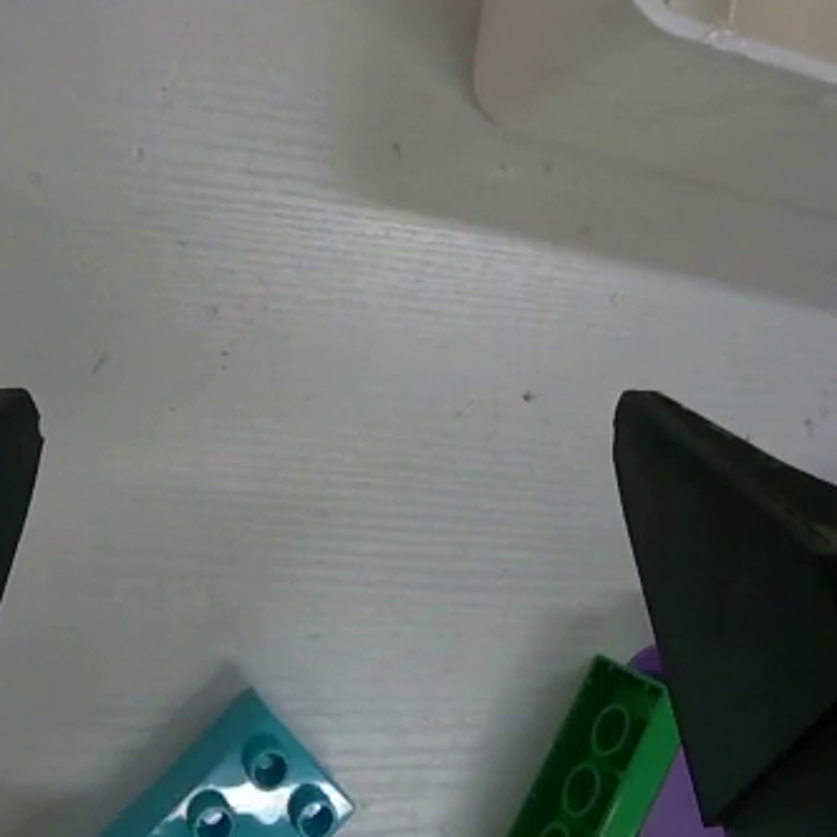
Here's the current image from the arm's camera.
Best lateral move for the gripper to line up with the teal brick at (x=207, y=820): left.
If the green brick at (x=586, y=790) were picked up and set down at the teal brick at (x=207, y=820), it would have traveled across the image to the left.
